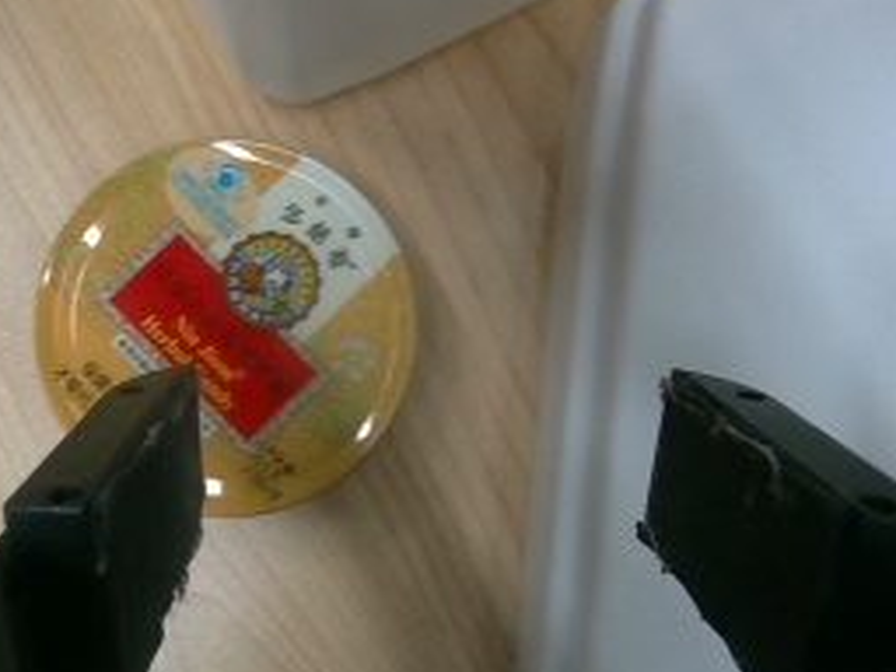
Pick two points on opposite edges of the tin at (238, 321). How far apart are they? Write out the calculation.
Actual span ≈ 6.9 cm
Endpoints: (70, 216), (390, 416)
Apparent span = √((390 − 70)² + (416 − 216)²) = 377 px
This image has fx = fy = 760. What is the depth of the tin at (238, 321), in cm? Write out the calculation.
Depth = focal length × actual span ÷ apparent span = 760 × 6.9 ÷ 377 = 13.9 cm
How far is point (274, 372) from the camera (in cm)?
13.9
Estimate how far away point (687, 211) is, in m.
0.139
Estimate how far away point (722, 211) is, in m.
0.139
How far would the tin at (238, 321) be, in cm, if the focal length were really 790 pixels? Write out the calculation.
Depth = focal length × actual span ÷ apparent span = 790 × 6.9 ÷ 377 = 14.5 cm
